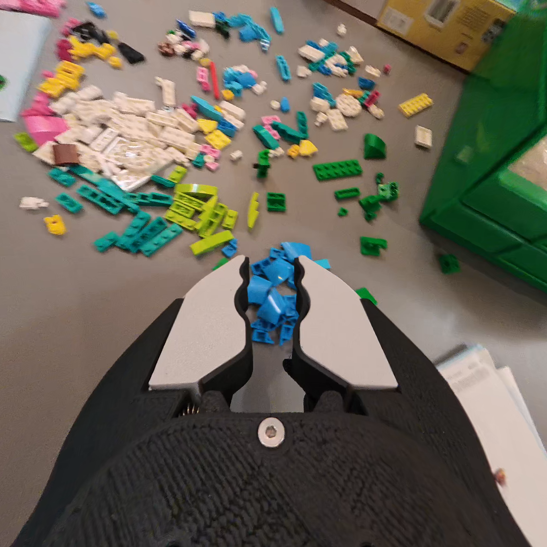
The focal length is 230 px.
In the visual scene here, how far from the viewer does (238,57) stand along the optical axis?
0.25m

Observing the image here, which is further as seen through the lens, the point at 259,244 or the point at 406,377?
the point at 259,244

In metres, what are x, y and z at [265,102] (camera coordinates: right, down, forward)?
(-0.008, -0.175, 0.235)

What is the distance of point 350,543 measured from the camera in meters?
0.04

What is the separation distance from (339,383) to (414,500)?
2.6 cm

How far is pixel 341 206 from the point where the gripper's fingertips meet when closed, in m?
0.11

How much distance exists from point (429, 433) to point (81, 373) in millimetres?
179

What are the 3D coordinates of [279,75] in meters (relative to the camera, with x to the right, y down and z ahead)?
(0.006, -0.216, 0.250)

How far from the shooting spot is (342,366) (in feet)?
0.22

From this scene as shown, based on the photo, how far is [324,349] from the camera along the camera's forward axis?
7.3cm

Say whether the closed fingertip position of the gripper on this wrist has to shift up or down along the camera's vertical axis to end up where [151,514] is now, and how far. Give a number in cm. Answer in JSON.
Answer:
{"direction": "down", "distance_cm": 5.0}

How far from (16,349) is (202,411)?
0.16 m

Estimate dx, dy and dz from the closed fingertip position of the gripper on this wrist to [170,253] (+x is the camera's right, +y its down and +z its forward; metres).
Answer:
(-0.077, -0.007, 0.028)

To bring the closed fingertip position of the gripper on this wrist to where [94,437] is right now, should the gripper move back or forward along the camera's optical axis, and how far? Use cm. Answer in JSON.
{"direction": "back", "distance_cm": 9.2}

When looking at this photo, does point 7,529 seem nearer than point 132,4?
Yes

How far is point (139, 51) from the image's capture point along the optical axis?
226mm

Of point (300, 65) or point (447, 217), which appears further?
point (300, 65)

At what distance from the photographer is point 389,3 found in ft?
0.95

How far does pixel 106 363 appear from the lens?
0.14m

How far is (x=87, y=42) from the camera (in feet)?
0.71

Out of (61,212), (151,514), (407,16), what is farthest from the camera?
(407,16)

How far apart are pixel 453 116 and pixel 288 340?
338 mm

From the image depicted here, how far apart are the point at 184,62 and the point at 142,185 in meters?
0.15

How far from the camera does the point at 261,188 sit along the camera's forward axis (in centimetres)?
20.3

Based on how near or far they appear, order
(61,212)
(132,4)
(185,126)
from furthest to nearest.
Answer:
(132,4), (185,126), (61,212)

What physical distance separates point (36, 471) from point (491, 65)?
0.50 m

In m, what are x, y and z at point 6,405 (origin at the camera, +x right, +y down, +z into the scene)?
(-0.152, 0.075, 0.131)
